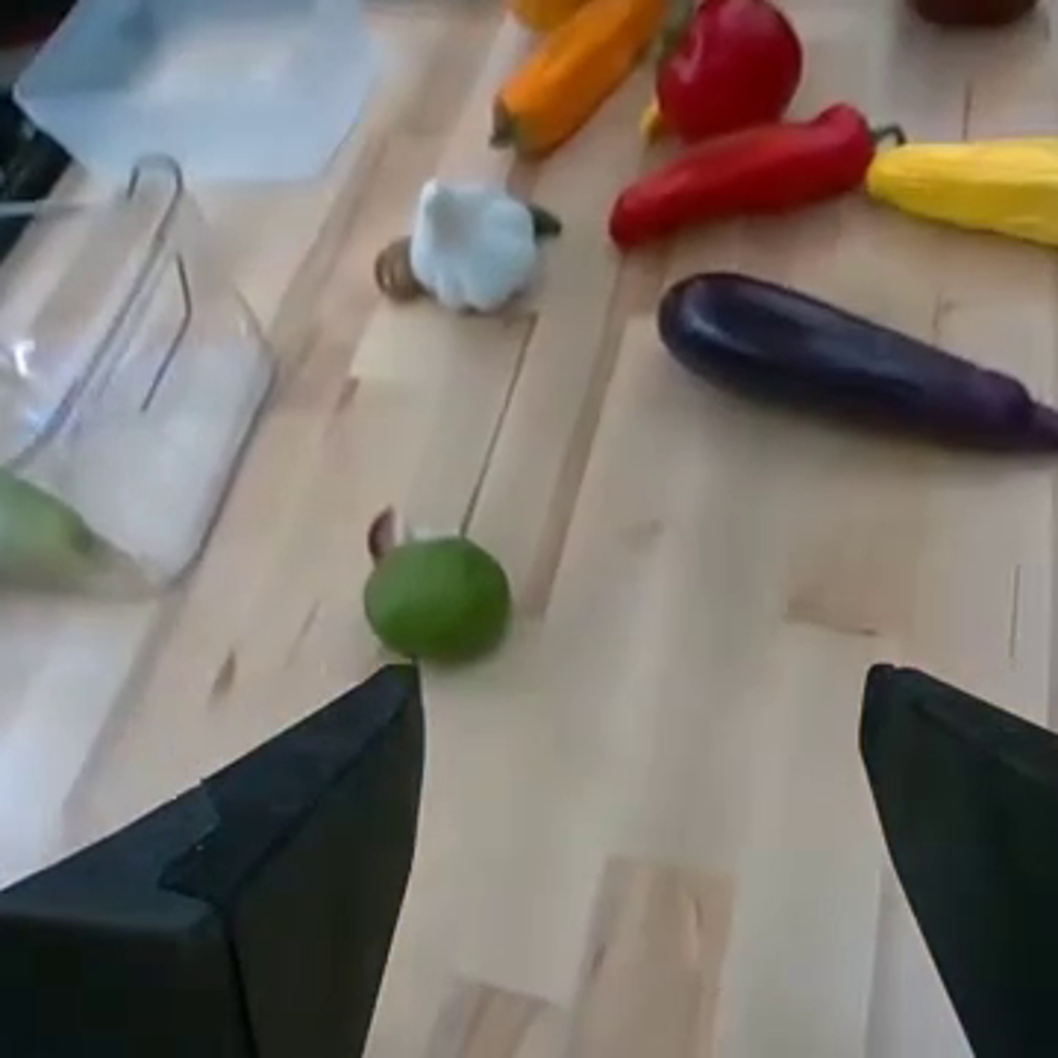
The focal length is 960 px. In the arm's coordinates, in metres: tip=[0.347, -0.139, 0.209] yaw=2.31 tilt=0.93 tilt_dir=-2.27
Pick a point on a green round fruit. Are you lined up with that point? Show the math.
Green round fruit: pixel (439, 598)
Spot straight below the gripper: (723, 973)
Offset right in the image ≈ -0.087 m
Offset up in the image ≈ 0.121 m
Image right, in the arm's axes = (cos(yaw), sin(yaw)) = (cos(2.31), sin(2.31)) = (-0.674, 0.739)
Image up, in the arm's axes = (-sin(yaw), cos(yaw)) = (-0.739, -0.674)
Move = offset right × image right + offset up × image up = -0.087 × (-0.674, 0.739) + 0.121 × (-0.739, -0.674) = (-0.031, -0.146) m
Goal = tip + move = (0.347, -0.139) + (-0.031, -0.146) = (0.316, -0.285) m
Distance to move = √((-0.031)² + (-0.146)²) = 0.149 m
Lined up (within 0.02 m)? 0.149 ≥ 0.02, so no
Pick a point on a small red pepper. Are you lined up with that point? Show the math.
Small red pepper: pixel (777, 166)
Spot straight below the gripper: (723, 973)
Offset right in the image ≈ 0.055 m
Offset up in the image ≈ 0.325 m
Image right, in the arm's axes = (cos(yaw), sin(yaw)) = (cos(2.31), sin(2.31)) = (-0.674, 0.739)
Image up, in the arm's axes = (-sin(yaw), cos(yaw)) = (-0.739, -0.674)
Move = offset right × image right + offset up × image up = 0.055 × (-0.674, 0.739) + 0.325 × (-0.739, -0.674) = (-0.277, -0.178) m
Goal = tip + move = (0.347, -0.139) + (-0.277, -0.178) = (0.070, -0.317) m
Distance to move = √((-0.277)² + (-0.178)²) = 0.329 m
Lined up (within 0.02 m)? 0.329 ≥ 0.02, so no
